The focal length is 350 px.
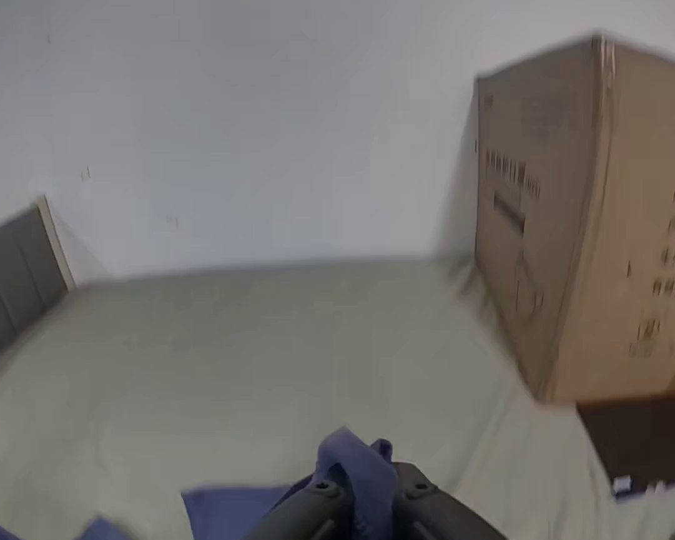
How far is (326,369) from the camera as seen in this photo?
1.991 ft

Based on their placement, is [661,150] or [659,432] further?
[659,432]

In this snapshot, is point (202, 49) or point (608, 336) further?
point (202, 49)

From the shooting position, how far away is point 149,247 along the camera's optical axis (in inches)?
43.56

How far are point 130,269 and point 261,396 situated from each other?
0.880m

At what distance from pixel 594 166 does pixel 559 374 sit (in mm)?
285

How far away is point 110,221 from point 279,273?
650mm

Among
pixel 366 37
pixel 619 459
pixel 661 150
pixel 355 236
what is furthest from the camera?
pixel 355 236

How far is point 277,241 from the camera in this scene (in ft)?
3.464

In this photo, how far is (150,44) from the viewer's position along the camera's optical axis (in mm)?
841

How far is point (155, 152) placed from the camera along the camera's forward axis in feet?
3.208

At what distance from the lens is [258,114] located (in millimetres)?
914

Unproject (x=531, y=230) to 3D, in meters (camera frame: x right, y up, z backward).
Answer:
(0.292, 0.069, -0.489)

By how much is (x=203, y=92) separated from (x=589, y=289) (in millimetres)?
1016

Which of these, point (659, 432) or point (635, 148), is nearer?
point (635, 148)

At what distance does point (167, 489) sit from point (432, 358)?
483 millimetres

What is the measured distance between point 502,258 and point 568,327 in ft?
0.909

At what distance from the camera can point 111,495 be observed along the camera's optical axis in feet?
1.248

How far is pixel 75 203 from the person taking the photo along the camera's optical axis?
106.8 centimetres

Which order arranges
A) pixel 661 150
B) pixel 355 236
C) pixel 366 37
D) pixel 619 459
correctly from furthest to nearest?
pixel 355 236 → pixel 366 37 → pixel 619 459 → pixel 661 150

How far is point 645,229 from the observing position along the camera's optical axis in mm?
313

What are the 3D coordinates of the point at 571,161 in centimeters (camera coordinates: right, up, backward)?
(26.2, 13.5, -34.1)

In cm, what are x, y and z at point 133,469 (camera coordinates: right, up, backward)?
(-32.0, -28.7, -42.7)
